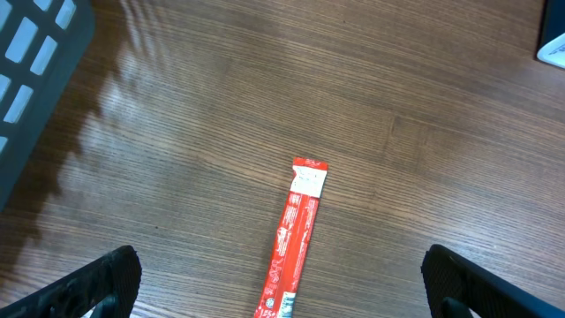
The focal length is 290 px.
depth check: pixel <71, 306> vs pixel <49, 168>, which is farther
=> Pixel <49, 168>.
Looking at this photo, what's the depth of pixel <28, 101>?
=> About 19.4 centimetres.
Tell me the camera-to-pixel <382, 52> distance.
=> About 28.2 centimetres.
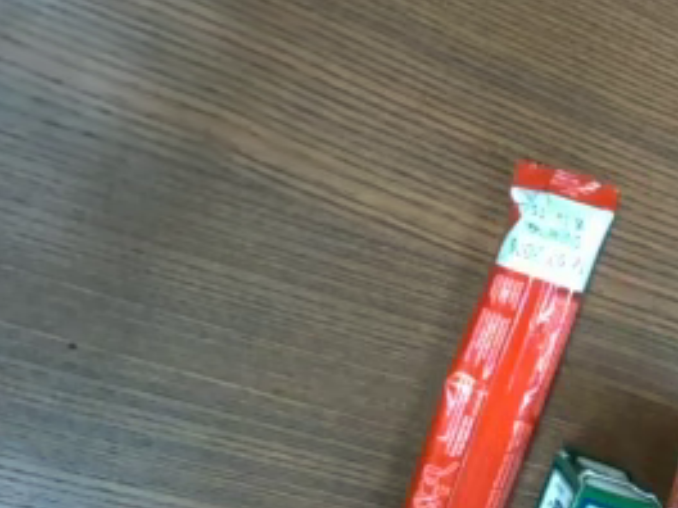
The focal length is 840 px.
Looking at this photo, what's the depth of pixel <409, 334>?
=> About 24.0 centimetres.
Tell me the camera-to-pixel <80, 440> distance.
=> About 24.2 centimetres.
